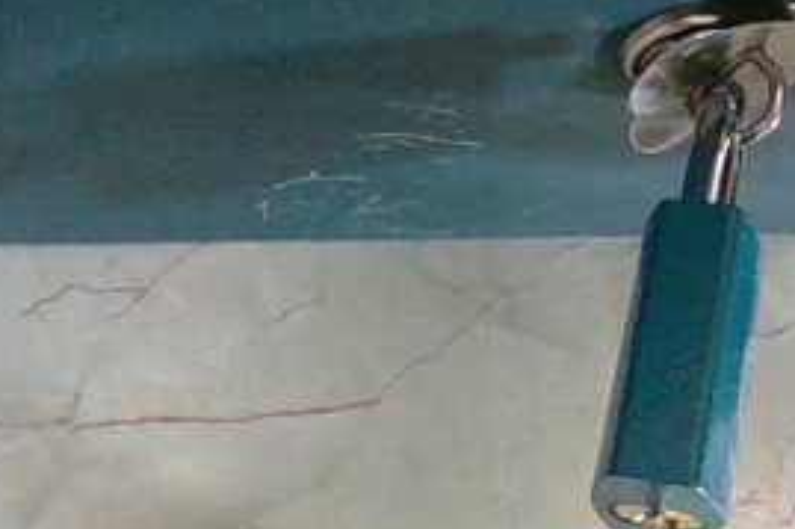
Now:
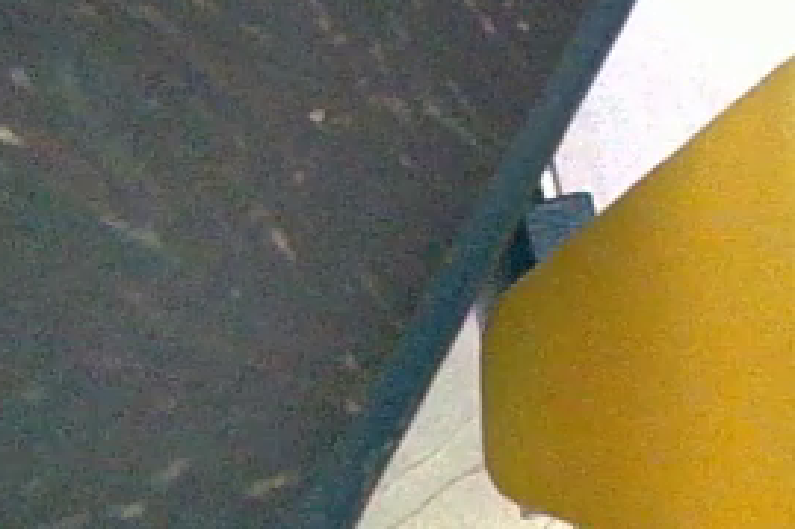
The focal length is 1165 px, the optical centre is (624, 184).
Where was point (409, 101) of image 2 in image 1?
moved
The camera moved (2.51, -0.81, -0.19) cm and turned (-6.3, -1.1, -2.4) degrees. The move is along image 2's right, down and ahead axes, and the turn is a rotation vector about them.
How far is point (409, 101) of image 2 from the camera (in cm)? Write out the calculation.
Same point in image 1: it moved, so can't triangulate
Depth by eye ≈ 7.3 cm
